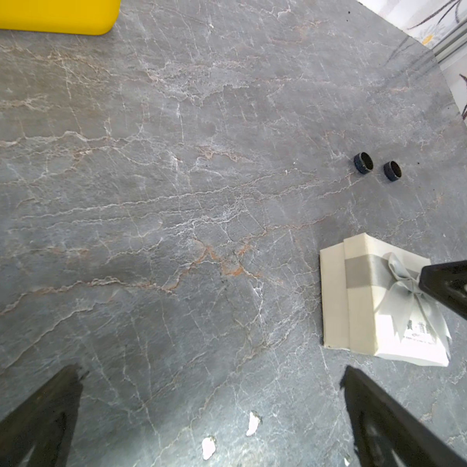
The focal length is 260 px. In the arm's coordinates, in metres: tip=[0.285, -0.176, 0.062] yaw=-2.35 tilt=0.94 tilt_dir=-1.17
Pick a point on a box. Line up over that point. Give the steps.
Box: pixel (359, 279)
Going straight down, the gripper lands at: (164, 366)
Gap right in the image ≈ 0.121 m
Gap up in the image ≈ 0.047 m
Image right, in the arm's axes = (cos(yaw), sin(yaw)) = (cos(-2.35), sin(-2.35)) = (-0.703, -0.711)
Image up, in the arm's axes = (-sin(yaw), cos(yaw)) = (0.711, -0.703)
Move = gap right × image right + gap up × image up = 0.121 × (-0.703, -0.711) + 0.047 × (0.711, -0.703) = (-0.052, -0.119) m
Target = tip + move = (0.285, -0.176) + (-0.052, -0.119) = (0.233, -0.295) m
Length of the move = √((-0.052)² + (-0.119)²) = 0.130 m
Lined up to begin with (within 0.02 m)? 0.130 ≥ 0.02, so no
